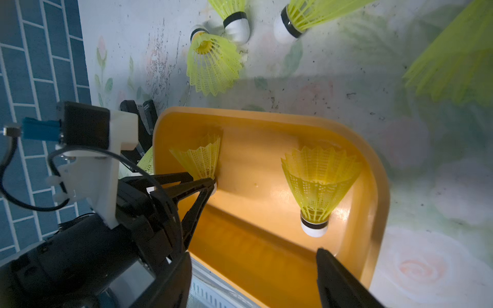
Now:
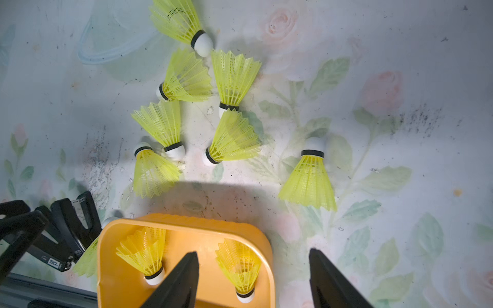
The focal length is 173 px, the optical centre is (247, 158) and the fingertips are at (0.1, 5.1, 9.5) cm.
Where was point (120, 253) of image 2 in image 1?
[172, 149]
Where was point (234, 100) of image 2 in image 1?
out of view
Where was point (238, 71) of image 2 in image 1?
out of view
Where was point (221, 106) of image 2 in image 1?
out of view
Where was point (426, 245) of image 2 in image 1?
out of view
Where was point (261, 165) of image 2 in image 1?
[371, 36]
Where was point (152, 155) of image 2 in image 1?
[207, 38]
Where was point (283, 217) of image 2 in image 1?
[397, 126]
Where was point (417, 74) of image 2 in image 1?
out of view
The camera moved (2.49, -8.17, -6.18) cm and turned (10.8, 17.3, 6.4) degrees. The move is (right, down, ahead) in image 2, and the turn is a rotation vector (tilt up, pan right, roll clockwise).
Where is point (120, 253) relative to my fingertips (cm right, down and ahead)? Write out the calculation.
Match in image 1: (172, 149)
Lens distortion: small, but non-square pixels can throw off triangulation
Depth ~ 24.8 cm
Right of the camera ~ -18.3 cm
Down from the camera ~ 12.7 cm
Offset = (right, down, depth) - fingertips = (-18.3, 12.7, 24.8) - (0.1, 5.1, 9.5) = (-18.4, 7.6, 15.3) cm
Would the fingertips close on that exact spot? no
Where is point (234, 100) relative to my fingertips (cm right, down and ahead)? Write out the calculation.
Match in image 1: out of view, so can't triangulate
Depth ~ 23.5 cm
Right of the camera ~ -1.8 cm
Down from the camera ~ -7.4 cm
Offset = (right, down, depth) - fingertips = (-1.8, -7.4, 23.5) - (0.1, 5.1, 9.5) = (-1.9, -12.5, 14.0) cm
Would the fingertips close on that exact spot? no
